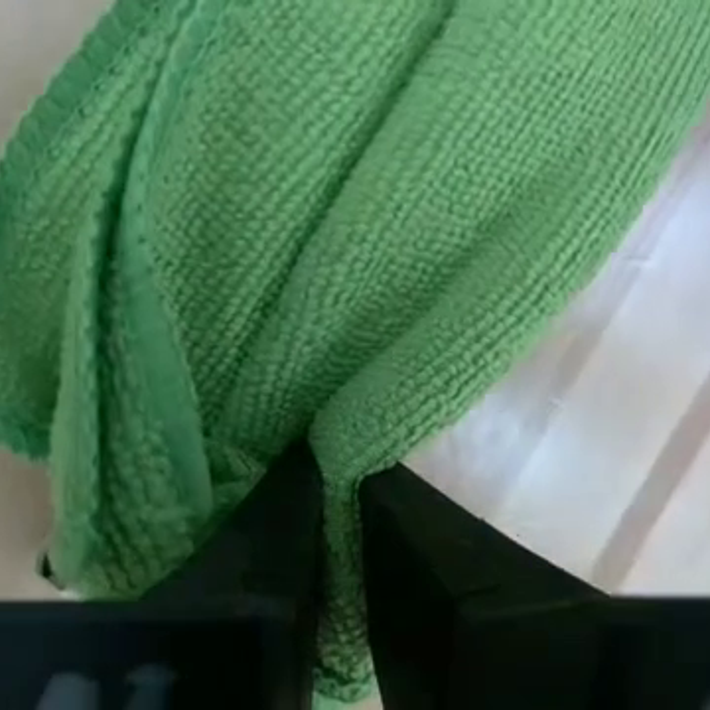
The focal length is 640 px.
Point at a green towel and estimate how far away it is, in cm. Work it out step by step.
Location: (324, 186)
Endpoints: (51, 81), (517, 352)
Apparent size = √((517 − 51)² + (352 − 81)²) = 539 px
Real size ≈ 7.7 cm
Distance = focal length × real size ÷ apparent size = 640 × 7.7 ÷ 539 = 9.1 cm
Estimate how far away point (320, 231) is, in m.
0.10
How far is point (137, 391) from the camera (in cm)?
9.2
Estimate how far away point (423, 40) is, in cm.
9.7
